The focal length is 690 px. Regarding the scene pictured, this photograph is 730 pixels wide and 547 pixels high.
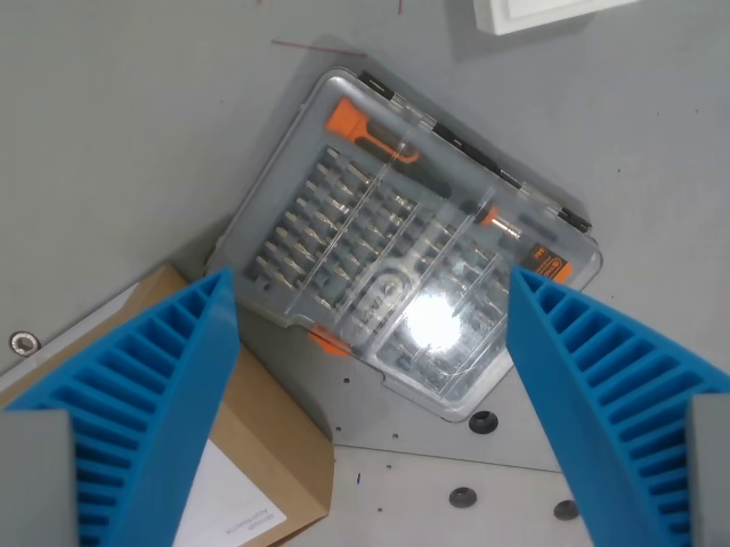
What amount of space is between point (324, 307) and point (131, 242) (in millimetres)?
110

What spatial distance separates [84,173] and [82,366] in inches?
11.09

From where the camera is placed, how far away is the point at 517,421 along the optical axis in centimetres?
42.8

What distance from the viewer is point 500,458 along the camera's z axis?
0.440 meters

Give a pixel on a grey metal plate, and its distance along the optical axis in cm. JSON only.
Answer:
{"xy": [411, 484], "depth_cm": 44.9}

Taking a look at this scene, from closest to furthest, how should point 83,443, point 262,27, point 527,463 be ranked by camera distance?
point 83,443 → point 262,27 → point 527,463

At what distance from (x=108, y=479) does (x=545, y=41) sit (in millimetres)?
301

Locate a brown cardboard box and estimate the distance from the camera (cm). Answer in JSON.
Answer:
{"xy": [257, 456], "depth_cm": 35.8}

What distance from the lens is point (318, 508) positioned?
375mm

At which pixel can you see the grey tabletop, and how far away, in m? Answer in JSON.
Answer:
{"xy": [114, 137], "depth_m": 0.350}

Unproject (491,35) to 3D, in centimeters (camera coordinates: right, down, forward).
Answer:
(5.8, -11.7, 33.1)

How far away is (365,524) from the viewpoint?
1.522 feet

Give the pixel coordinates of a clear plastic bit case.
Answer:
(405,245)

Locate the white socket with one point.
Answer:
(537, 14)

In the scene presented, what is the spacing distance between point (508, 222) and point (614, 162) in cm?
6.4

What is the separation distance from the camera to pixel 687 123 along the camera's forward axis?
350 millimetres

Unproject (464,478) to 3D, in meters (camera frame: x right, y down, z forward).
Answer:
(0.062, 0.128, 0.447)

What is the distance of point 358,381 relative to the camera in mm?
414

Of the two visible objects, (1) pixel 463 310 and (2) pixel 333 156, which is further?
(1) pixel 463 310

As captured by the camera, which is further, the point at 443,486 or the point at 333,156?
the point at 443,486

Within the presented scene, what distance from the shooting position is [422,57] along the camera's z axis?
335 millimetres

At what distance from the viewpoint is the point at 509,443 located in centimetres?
43.5
